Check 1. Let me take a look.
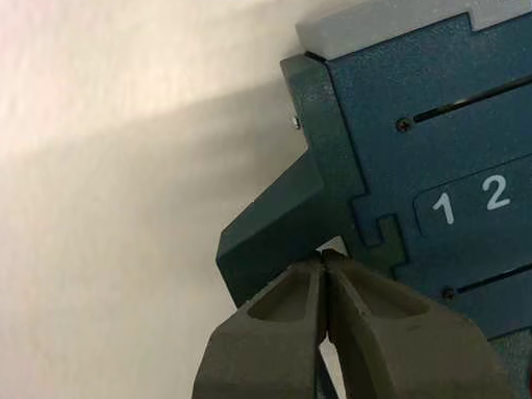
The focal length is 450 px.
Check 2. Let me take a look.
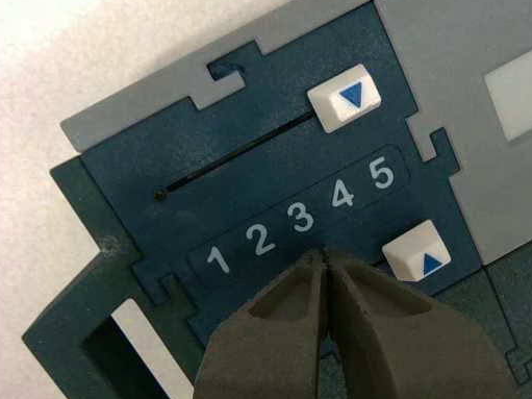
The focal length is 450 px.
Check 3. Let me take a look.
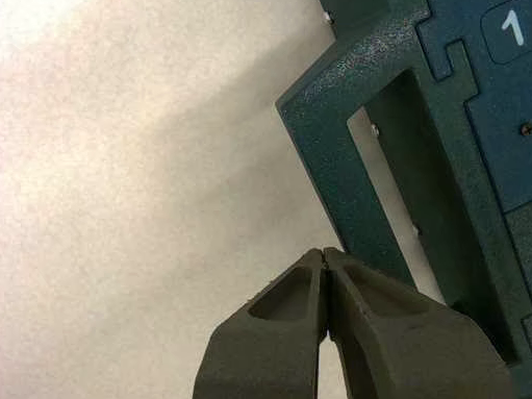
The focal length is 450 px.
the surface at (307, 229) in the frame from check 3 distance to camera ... 8.0 inches.
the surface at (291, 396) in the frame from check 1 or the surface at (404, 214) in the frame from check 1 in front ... The surface at (291, 396) in the frame from check 1.
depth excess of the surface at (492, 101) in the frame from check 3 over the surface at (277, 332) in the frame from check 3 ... 1.8 inches.
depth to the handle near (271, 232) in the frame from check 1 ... 5.1 inches.
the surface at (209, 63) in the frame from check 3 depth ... 7.3 inches.
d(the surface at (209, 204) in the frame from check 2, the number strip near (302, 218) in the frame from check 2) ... 1.2 inches.
